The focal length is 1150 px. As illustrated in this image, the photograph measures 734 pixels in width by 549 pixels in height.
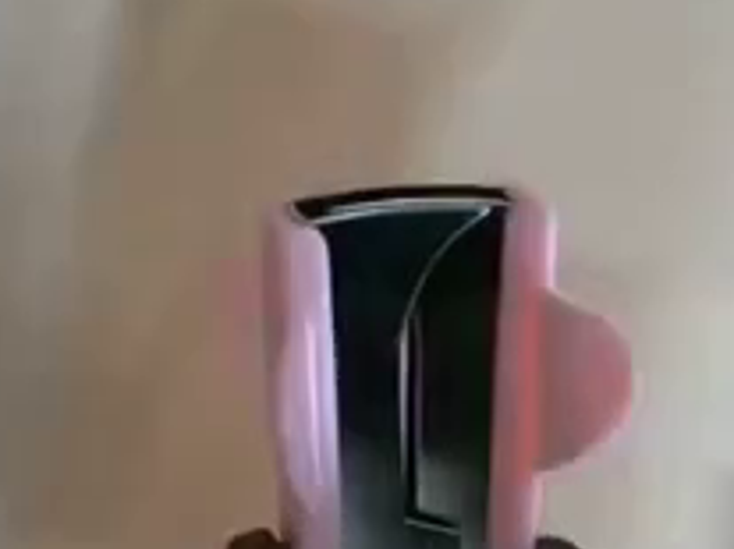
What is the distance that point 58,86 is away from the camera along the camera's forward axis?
127 mm

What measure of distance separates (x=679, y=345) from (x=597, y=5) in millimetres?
45

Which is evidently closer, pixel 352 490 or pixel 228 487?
pixel 352 490

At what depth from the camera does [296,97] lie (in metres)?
0.135

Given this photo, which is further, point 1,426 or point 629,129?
point 629,129

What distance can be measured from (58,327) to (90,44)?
3.1cm

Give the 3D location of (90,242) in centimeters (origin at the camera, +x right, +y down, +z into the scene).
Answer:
(-3.1, -0.3, 12.8)

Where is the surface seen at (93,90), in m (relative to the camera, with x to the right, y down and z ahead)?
(-0.030, -0.020, 0.128)

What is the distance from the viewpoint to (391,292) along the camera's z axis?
0.299ft

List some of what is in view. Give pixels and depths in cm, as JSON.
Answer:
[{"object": "pink stapler remover", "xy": [406, 476], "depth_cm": 9.4}]

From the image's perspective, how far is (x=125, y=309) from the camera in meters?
0.129

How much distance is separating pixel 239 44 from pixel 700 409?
76mm

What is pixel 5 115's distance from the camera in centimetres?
12.5

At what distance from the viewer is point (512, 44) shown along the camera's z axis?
14.4 centimetres

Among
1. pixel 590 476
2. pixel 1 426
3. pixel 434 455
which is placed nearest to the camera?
pixel 434 455

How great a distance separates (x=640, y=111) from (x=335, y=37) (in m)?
0.041

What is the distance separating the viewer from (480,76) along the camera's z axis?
143 mm

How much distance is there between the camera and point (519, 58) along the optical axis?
0.475ft
